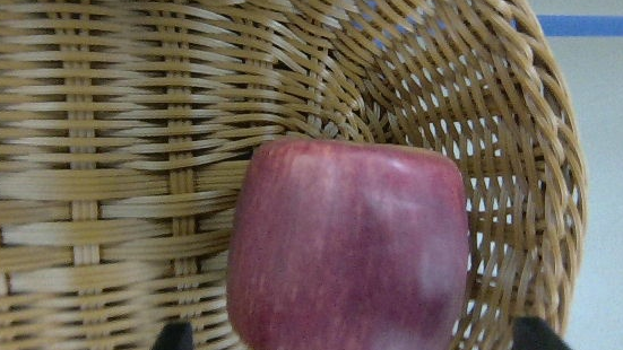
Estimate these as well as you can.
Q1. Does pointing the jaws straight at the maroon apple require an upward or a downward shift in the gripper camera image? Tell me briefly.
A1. Nudge it up.

